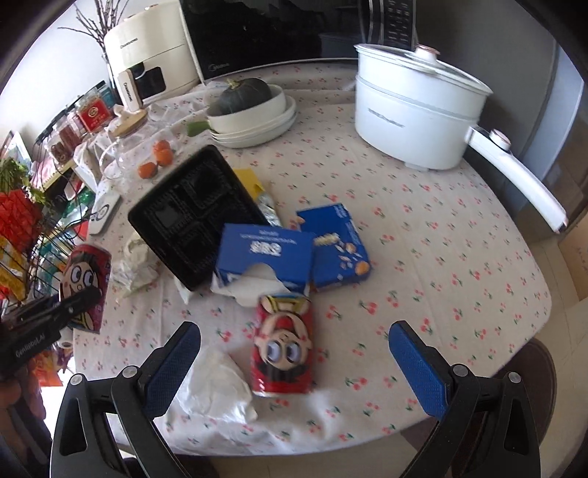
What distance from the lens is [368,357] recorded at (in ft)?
0.613

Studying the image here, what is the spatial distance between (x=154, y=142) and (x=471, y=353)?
67.9 centimetres

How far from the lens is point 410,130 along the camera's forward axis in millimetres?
258

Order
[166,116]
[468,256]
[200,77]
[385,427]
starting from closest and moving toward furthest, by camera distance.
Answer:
[385,427]
[468,256]
[200,77]
[166,116]

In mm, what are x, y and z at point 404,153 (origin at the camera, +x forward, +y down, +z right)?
(296, -164, 170)

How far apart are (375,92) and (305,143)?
0.505ft

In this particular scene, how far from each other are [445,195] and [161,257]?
393 mm

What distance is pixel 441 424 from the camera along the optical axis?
0.134ft

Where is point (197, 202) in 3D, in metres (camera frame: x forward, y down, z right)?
(0.206, -0.056, -0.098)

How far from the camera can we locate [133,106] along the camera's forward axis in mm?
330

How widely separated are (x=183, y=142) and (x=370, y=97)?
39.5cm

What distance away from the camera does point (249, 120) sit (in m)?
0.317

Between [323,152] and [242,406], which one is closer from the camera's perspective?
[242,406]

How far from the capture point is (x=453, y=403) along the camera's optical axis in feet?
0.154

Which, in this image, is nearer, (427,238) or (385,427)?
(385,427)

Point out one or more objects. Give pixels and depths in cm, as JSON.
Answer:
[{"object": "blue biscuit box", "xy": [266, 259], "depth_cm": 19.6}]

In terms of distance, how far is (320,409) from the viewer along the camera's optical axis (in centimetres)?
16.9

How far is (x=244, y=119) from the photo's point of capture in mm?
314
